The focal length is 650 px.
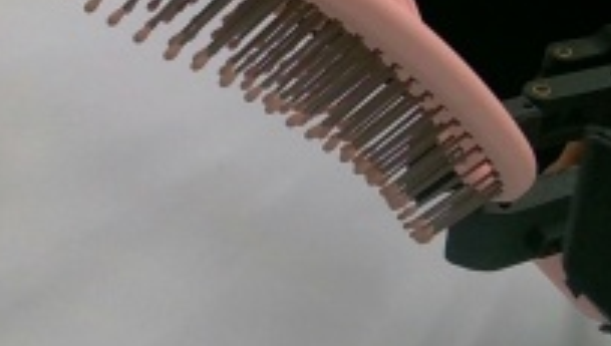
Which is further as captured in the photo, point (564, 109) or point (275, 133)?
point (275, 133)

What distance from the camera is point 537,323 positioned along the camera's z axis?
37.8 cm

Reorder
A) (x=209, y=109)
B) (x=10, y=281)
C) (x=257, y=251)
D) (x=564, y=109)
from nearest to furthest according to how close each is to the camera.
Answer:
1. (x=564, y=109)
2. (x=10, y=281)
3. (x=257, y=251)
4. (x=209, y=109)

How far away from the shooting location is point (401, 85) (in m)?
0.129

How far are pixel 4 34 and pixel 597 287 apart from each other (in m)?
0.353

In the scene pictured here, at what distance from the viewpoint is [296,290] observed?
12.28 inches

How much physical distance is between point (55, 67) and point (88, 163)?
8.4 centimetres

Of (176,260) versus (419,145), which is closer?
(419,145)

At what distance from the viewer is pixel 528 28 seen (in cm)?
113.2

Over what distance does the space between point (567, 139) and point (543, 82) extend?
0.019 meters

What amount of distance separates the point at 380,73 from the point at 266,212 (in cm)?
22.4

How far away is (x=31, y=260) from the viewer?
25.2 cm

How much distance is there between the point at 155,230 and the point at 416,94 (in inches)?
7.65

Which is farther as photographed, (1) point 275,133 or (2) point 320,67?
(1) point 275,133

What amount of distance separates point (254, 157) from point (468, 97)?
0.851ft

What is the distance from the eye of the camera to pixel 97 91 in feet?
1.178

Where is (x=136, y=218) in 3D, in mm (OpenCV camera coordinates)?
(-79, 21, 299)

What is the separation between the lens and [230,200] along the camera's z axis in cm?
34.0

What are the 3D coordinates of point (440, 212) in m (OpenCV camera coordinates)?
(0.030, 0.009, 0.160)

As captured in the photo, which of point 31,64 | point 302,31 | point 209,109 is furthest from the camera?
point 209,109

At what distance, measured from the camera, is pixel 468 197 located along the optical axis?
6.06 inches

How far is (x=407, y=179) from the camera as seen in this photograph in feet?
0.499

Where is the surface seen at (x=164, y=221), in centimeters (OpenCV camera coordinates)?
(-6.7, 2.3, 30.5)
